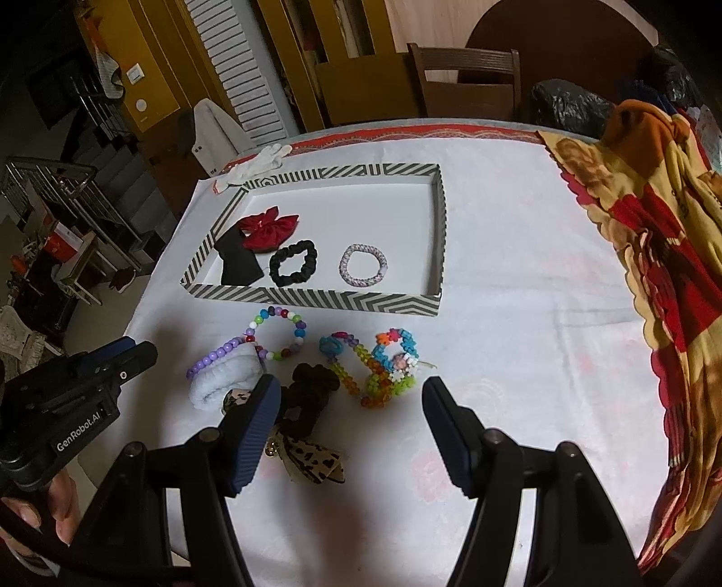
### For the log: distance between point (465, 171) and the brown scrunchie at (312, 384)? Use m. Answer in JSON.
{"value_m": 0.384}

### Camera-wise, the brown scrunchie at (312, 384) or point (208, 193), which is closer? Answer in JSON.
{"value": "brown scrunchie at (312, 384)"}

### If I drew a straight line from point (301, 538) to point (397, 460), how long would it be? Use m. Answer in JSON.
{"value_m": 0.113}

